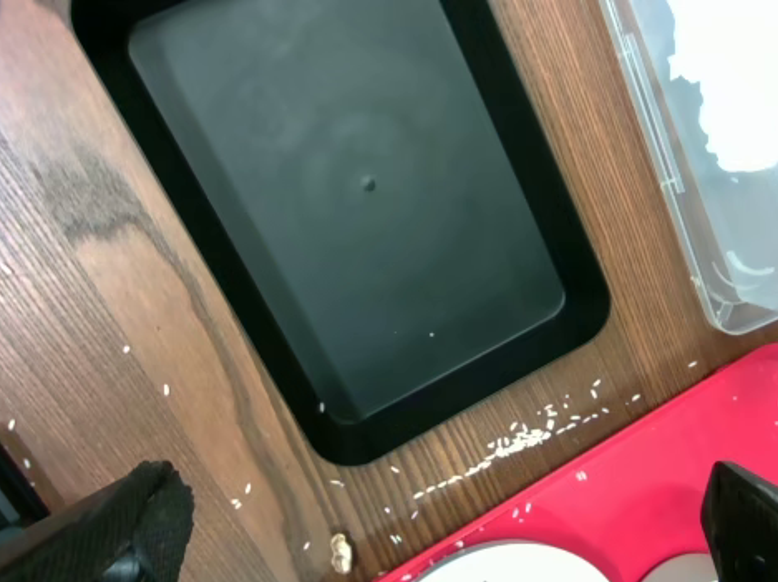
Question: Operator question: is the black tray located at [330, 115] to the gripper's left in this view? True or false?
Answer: True

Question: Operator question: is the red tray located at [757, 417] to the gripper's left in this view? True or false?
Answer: False

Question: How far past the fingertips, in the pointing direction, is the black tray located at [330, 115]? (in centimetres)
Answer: To be level with the black tray located at [330, 115], the gripper must still advance 24.6 cm.

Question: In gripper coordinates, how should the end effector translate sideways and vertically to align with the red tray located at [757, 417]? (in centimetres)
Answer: The sideways and vertical offset from the gripper's axis to the red tray located at [757, 417] is 22.6 cm to the right and 17.6 cm down.

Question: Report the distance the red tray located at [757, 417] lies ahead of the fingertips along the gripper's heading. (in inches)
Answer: The forward offset of the red tray located at [757, 417] from the gripper's fingertips along the approach axis is 9.5 in.

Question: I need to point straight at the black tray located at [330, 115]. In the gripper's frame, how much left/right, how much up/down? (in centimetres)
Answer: The in-plane displacement from the gripper axis to the black tray located at [330, 115] amounts to 6.6 cm to the left and 3.3 cm up.

